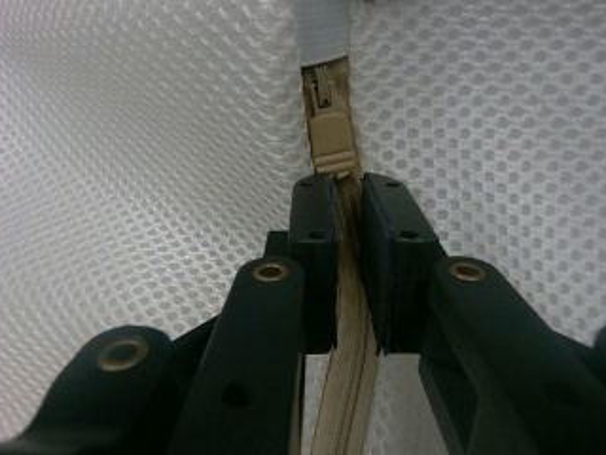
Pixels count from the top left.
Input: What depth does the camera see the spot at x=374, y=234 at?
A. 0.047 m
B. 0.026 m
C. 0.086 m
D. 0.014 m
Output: C
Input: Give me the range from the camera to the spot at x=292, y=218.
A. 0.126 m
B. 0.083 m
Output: B
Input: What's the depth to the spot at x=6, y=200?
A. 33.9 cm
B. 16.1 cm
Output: B
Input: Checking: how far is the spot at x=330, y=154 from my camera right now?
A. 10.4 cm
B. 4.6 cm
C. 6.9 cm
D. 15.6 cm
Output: A
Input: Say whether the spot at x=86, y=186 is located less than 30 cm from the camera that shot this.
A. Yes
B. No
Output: A
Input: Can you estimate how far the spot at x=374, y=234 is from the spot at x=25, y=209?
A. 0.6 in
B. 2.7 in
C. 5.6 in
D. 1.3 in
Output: C
